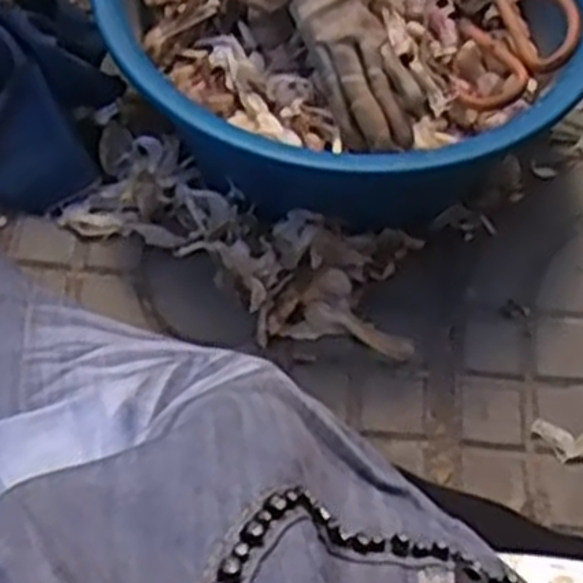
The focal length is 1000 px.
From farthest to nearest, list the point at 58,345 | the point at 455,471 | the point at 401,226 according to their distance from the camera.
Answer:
1. the point at 401,226
2. the point at 455,471
3. the point at 58,345

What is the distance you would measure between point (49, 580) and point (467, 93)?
54.0cm

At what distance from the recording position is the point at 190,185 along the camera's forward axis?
70.9 centimetres

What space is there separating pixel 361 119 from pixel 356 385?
17.2 cm

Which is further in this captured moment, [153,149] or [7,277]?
[153,149]

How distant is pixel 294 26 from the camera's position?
64.5 centimetres

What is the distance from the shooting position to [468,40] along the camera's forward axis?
0.687 m

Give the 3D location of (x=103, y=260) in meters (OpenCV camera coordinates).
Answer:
(-0.130, -0.021, 0.692)

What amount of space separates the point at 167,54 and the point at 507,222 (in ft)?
0.872

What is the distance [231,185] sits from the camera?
680 mm

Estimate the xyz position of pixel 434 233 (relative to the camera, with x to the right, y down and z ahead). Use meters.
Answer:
(0.100, -0.041, 0.697)

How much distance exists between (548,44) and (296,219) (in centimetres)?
22.7

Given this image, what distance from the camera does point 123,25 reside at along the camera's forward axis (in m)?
0.620

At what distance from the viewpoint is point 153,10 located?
0.691 metres

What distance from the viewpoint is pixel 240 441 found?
0.255m

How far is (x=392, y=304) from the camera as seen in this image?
0.675 m

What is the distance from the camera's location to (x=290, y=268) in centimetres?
65.8

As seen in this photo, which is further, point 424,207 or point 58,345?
point 424,207

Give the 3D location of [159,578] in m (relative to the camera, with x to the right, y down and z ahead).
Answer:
(-0.028, 0.061, 0.215)

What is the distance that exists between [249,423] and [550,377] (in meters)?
0.433

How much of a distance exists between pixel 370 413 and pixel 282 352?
0.070 metres

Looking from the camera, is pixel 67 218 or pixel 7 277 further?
pixel 67 218

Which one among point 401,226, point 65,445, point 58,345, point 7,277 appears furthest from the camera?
point 401,226
